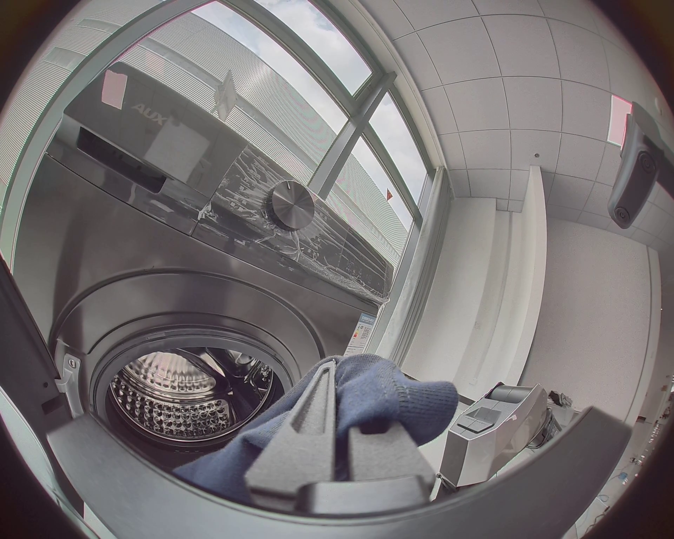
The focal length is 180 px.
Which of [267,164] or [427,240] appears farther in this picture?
[427,240]

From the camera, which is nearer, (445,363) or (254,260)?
(254,260)

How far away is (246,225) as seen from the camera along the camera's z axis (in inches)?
6.89

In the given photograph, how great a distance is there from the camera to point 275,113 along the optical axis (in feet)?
2.727

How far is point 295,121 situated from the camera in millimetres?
933

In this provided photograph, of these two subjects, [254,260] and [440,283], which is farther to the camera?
[440,283]

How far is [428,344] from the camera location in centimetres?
213.3

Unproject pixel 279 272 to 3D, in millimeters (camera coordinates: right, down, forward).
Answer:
(-70, 4, 216)

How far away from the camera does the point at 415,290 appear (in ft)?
6.243

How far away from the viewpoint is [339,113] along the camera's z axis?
1.120 m

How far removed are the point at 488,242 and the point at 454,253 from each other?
1.741ft

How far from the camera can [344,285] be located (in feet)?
0.961

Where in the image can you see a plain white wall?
(588, 317)

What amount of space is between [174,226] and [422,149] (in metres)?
2.584

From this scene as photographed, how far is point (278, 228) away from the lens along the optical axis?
0.198m

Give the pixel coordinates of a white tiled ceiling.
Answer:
[547,76]

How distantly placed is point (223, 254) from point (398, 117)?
220.2cm

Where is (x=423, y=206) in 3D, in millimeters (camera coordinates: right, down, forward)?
(1123, -808, 2137)

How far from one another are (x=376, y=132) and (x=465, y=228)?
1885mm
